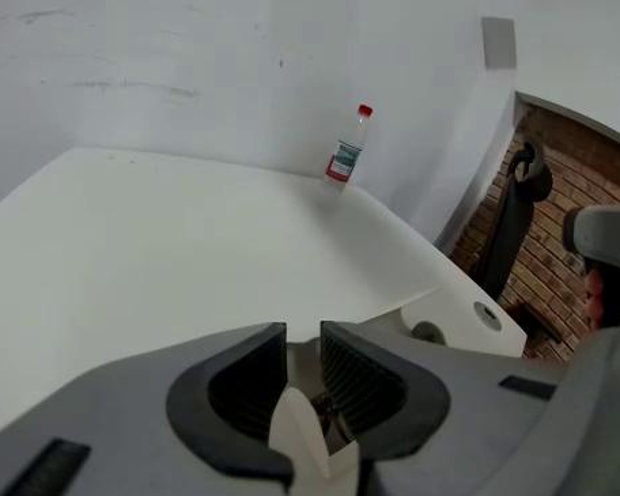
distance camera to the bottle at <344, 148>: 18 inches.
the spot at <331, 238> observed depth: 14 inches.
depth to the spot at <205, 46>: 11 inches.
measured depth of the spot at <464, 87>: 23 inches.
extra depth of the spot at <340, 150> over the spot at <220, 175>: 3 inches.
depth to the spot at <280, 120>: 17 inches.
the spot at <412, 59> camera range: 17 inches.
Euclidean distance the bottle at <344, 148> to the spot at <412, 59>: 17 inches.
